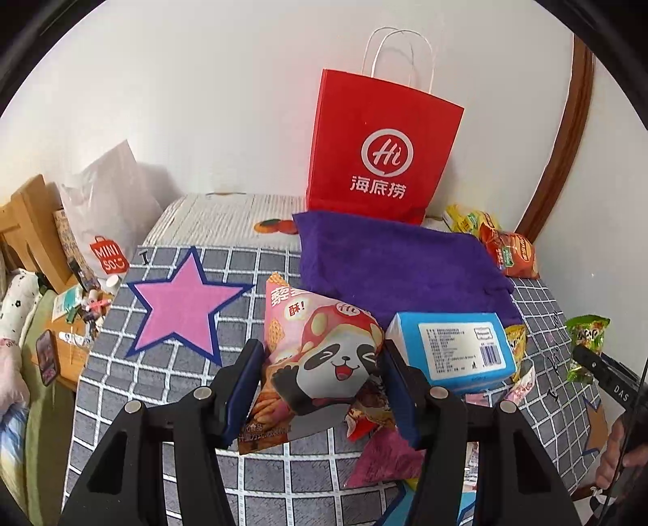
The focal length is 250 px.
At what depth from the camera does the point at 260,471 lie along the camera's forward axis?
0.173 meters

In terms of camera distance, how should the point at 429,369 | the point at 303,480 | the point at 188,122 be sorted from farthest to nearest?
1. the point at 188,122
2. the point at 429,369
3. the point at 303,480

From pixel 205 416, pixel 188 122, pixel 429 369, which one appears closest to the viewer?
pixel 205 416

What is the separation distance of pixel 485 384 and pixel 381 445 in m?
0.157

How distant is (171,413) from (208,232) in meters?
0.377

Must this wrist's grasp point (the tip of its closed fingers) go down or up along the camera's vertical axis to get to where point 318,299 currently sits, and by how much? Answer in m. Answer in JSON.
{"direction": "up", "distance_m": 0.026}

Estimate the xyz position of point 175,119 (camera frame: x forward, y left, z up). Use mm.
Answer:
(351, 284, 319)

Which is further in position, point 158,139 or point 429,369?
point 158,139

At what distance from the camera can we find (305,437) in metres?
0.203

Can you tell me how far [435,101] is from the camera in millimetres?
272

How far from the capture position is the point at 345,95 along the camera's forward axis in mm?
274

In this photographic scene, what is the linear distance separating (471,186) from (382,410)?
0.623m

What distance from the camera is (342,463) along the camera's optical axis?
0.188 m

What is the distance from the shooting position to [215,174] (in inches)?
17.93

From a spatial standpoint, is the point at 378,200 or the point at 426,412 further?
the point at 378,200

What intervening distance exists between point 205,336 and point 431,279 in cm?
34.2

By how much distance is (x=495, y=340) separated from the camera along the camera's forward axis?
23.9cm

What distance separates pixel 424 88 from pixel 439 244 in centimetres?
32.2

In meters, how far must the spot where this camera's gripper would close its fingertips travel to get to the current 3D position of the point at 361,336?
0.038

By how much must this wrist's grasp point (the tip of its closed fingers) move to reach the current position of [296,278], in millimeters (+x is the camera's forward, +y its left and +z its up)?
(211, 32, 38)

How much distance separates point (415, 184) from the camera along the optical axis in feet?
1.258

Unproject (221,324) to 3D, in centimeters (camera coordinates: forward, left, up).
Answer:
(27.7, 11.7, -5.2)

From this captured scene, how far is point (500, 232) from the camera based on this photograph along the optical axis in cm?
42.0

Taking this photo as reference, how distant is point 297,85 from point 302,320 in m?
0.440

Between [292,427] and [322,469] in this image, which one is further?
[322,469]

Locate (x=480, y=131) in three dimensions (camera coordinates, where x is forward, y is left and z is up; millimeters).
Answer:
(405, -367, 344)

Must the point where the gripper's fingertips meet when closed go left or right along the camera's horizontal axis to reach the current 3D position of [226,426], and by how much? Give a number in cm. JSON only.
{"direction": "left", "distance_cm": 2.9}
